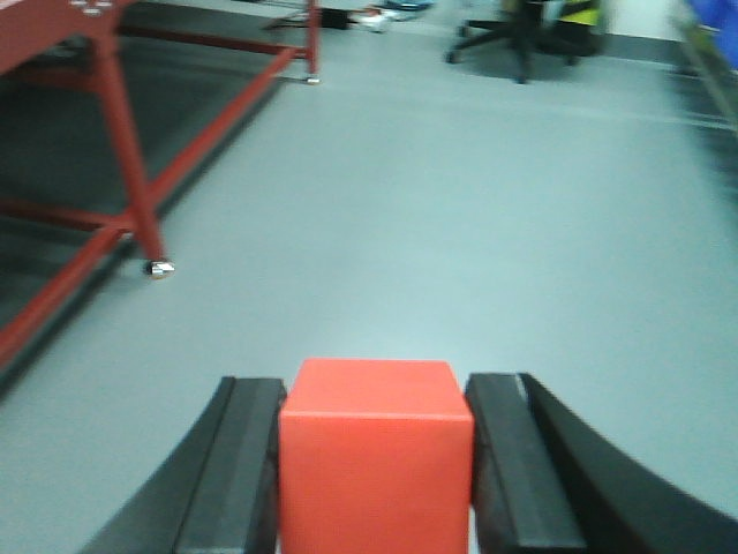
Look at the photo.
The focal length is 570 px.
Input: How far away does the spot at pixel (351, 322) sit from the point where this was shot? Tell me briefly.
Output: I'd say 4.9 feet.
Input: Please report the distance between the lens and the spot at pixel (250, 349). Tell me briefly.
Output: 4.6 feet.
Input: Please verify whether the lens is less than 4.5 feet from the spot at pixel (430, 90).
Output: no
